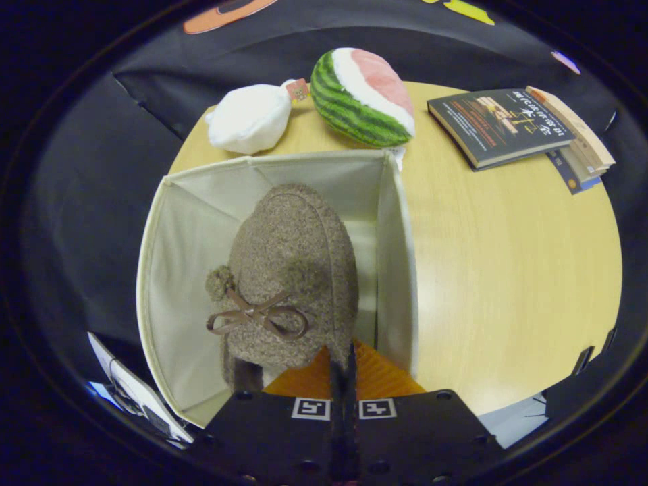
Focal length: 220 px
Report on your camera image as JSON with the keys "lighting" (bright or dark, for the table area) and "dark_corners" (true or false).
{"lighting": "bright", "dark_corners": true}
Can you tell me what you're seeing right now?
I see a light wooden table with a cream fabric box holding a brown woolly hat with a bow, along with a watermelon plush, a white soft item and some books, with my gripper at the bottom.
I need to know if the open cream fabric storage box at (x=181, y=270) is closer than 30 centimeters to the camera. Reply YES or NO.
YES
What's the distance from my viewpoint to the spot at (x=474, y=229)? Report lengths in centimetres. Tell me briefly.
Its depth is about 24.9 centimeters.
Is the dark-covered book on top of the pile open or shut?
The dark-covered book is shut.
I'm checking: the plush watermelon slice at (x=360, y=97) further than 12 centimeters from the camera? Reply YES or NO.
YES
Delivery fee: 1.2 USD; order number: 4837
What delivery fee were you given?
1.2 USD
